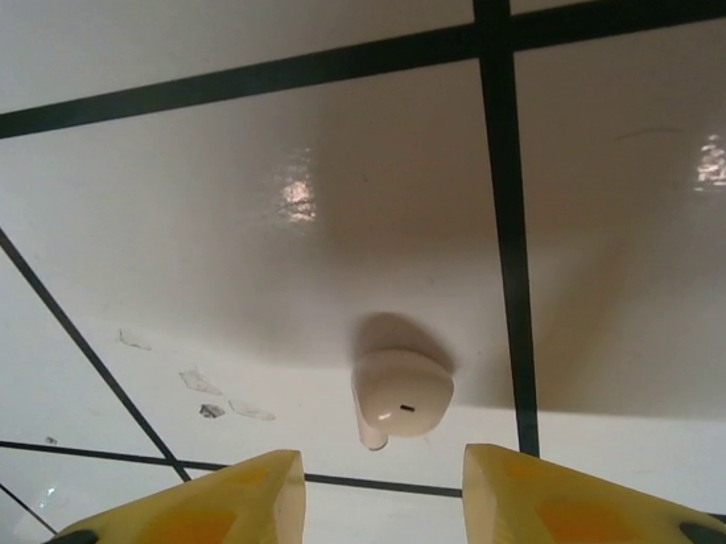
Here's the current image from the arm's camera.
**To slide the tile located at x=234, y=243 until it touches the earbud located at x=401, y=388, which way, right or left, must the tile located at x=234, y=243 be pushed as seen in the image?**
Right

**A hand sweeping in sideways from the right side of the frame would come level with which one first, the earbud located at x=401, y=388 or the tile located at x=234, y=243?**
The earbud

